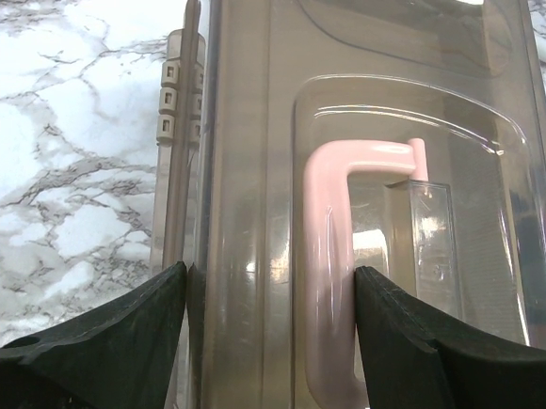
my fingertips and the pink handle: how far apart?
Options: 14 cm | 8 cm | 25 cm | 5 cm
=> 5 cm
